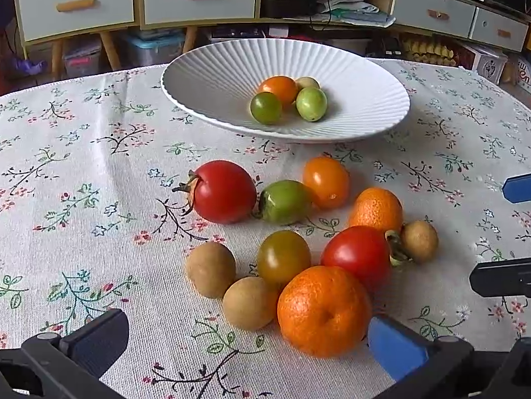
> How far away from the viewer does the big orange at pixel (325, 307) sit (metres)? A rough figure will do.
0.15 m.
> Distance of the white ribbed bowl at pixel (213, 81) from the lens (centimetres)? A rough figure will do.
32 cm.
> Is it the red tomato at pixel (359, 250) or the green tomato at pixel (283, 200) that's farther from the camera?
The green tomato.
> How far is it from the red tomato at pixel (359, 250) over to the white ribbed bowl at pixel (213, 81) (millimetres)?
223 mm.
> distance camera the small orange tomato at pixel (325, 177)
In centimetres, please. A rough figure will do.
23 cm.
